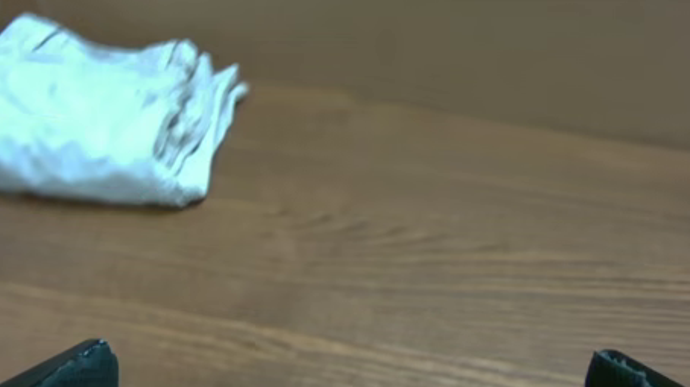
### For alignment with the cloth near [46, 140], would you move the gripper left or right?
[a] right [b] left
b

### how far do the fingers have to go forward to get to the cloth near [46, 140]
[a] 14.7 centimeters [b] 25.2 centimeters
b

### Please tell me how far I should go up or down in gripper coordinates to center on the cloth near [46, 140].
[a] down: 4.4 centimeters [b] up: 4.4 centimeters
a

